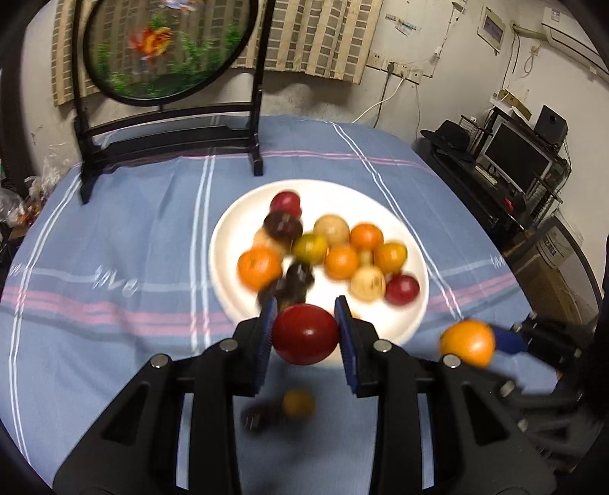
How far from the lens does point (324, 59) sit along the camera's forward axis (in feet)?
2.237

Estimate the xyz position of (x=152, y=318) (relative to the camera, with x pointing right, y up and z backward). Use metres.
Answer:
(-0.156, -0.079, -0.194)

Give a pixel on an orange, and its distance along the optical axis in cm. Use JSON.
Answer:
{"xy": [467, 343], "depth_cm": 10.3}

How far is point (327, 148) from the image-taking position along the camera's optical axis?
18.28 inches

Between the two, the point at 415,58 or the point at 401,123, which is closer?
the point at 415,58

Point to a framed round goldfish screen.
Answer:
[168, 50]

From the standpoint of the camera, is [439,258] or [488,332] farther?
[439,258]

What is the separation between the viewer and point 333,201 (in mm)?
337

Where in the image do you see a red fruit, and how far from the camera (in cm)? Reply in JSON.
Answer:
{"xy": [305, 334], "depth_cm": 9.9}

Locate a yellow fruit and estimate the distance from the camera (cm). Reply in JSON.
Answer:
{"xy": [299, 404], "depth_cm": 15.8}

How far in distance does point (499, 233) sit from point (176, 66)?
1.220 metres

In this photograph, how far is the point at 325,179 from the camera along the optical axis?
1.291 feet

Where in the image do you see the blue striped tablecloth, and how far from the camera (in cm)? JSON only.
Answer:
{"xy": [114, 229], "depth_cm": 24.8}

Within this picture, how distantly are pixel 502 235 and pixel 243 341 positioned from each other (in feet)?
3.842

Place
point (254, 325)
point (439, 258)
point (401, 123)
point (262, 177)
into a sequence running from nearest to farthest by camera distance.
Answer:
1. point (254, 325)
2. point (439, 258)
3. point (262, 177)
4. point (401, 123)

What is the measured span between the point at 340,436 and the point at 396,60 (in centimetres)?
132.4

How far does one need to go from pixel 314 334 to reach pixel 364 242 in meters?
0.193

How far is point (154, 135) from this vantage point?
1.076 feet

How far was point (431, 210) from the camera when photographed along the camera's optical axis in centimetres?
39.0

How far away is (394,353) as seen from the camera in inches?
2.85

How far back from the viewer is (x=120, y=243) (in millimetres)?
237

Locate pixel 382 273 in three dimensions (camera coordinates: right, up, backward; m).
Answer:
(0.084, -0.034, -0.241)

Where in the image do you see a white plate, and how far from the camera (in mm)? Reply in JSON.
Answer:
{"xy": [346, 201], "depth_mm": 336}
